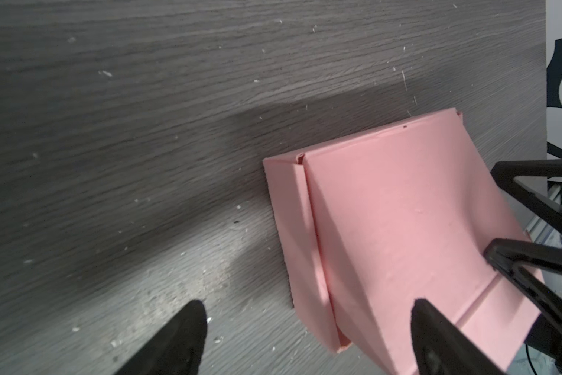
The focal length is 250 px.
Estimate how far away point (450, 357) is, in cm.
7.0
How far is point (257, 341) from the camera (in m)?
0.158
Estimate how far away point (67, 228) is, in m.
0.104
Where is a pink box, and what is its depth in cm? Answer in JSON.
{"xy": [391, 210], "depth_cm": 12.4}
